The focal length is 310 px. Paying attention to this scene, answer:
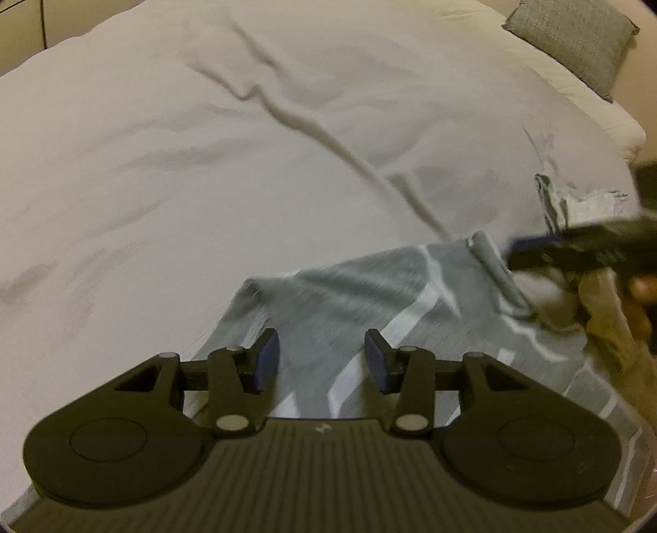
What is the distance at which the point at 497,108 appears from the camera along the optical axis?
347mm

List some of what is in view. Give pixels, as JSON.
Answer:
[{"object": "grey woven pillow", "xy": [575, 41]}]

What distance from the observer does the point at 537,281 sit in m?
0.255

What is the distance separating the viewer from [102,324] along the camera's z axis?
0.148 metres

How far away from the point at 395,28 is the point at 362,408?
0.522 m

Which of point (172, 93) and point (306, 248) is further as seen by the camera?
point (172, 93)

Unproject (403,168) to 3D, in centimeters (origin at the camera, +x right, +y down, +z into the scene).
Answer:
(7.0, -9.1, 26.7)

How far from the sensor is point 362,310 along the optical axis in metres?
0.170

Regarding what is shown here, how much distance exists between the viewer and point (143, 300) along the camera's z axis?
0.163 meters

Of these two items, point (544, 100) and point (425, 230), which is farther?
point (544, 100)

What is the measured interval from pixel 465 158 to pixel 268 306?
249 millimetres

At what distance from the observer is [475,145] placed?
0.287m

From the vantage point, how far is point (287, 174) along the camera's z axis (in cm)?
25.2

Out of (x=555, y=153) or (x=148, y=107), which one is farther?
(x=555, y=153)

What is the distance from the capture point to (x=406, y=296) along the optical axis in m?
0.182

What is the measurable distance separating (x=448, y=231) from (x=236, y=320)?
0.641ft

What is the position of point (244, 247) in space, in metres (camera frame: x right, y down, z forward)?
(-0.055, -0.014, 0.201)

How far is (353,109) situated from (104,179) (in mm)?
246
